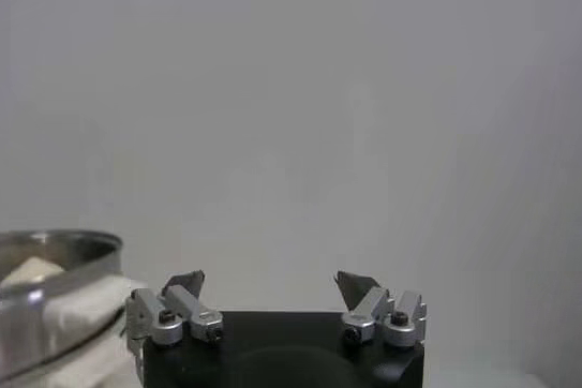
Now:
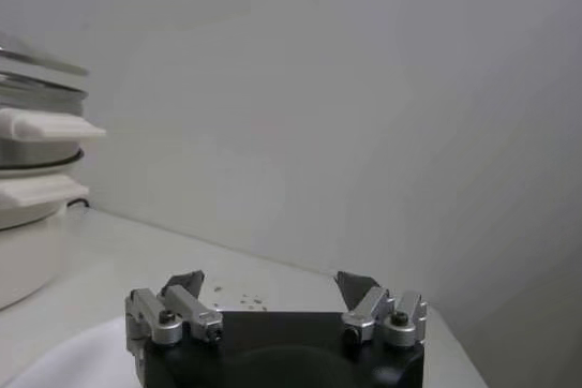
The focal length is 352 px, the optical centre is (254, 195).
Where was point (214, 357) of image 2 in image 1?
on the gripper
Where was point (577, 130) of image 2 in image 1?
out of view
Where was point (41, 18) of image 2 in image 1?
[71, 164]
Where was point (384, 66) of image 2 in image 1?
[403, 135]
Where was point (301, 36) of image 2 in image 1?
[313, 126]
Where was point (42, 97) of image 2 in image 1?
[83, 277]
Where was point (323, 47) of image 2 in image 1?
[336, 131]
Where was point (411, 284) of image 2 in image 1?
[501, 355]
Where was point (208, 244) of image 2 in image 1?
hidden
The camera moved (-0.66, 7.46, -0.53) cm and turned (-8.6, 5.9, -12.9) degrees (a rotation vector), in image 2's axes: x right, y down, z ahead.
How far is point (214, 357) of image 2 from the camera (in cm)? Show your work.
Same point in image 1: it moves with the camera, so can't triangulate
Estimated depth ≈ 13.3 cm
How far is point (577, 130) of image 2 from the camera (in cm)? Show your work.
Same point in image 1: out of view, so can't triangulate
Estimated depth ≈ 50.1 cm
